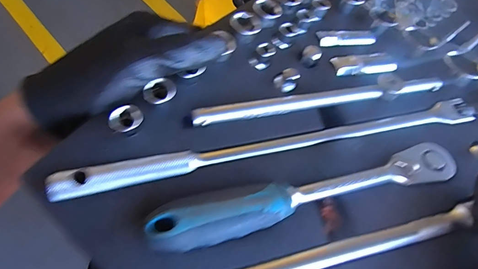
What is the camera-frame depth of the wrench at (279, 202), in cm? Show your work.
Edges: (145, 234), (452, 158)
Real size across the view ≈ 23.0 cm
Size in pixels = √((452 - 145)² + (234 - 158)²) = 316 px
Focal length ≈ 310 px
Depth = focal length · real size / size in pixels = 310 · 23.0 / 316 = 22.6 cm
